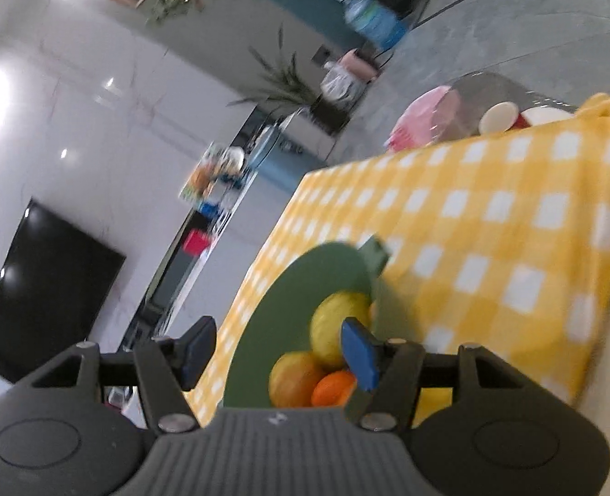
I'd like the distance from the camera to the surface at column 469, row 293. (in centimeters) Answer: I'd say 24.4 centimeters.
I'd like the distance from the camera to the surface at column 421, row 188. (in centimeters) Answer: I'd say 36.1 centimeters.
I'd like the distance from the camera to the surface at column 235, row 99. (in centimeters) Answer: I'd say 195.5 centimeters.
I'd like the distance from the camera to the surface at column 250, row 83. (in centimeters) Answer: I'd say 197.8 centimeters.
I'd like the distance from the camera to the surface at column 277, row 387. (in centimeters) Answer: I'd say 29.3 centimeters.
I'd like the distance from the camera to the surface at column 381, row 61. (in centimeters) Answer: I'd say 203.5 centimeters.
